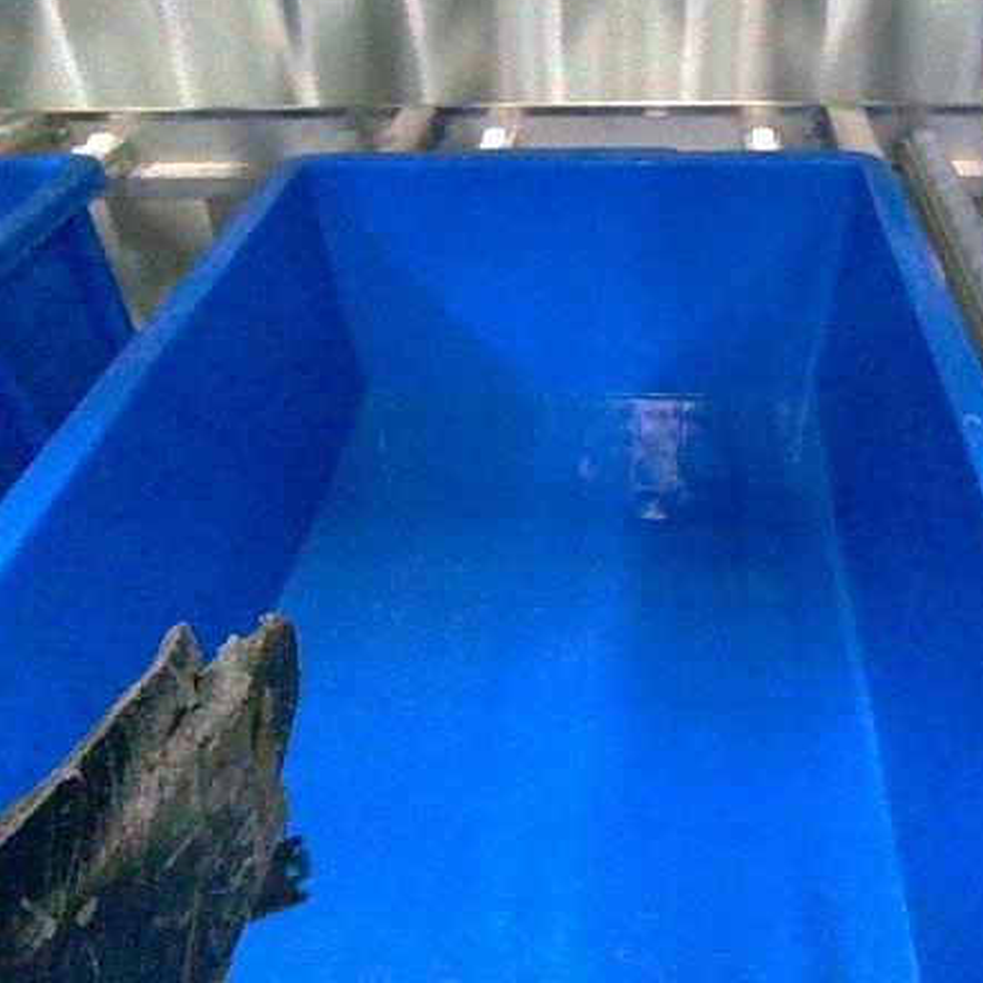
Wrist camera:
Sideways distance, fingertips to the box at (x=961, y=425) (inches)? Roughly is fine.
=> 5 in to the right
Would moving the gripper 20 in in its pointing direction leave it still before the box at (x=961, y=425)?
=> no
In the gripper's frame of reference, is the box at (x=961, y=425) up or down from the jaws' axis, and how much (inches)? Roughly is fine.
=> 4 in down
